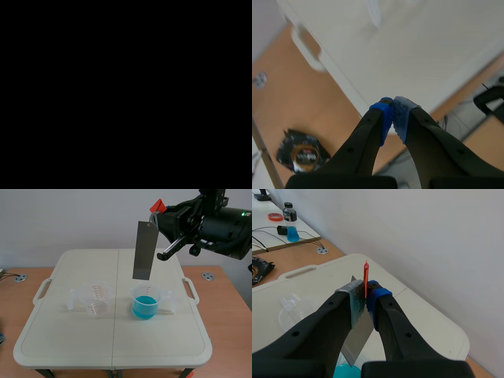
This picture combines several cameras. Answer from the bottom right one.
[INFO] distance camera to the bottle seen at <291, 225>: 91.9 cm
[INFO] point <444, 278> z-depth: 62.8 cm
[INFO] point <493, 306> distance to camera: 55.0 cm
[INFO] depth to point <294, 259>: 86.2 cm
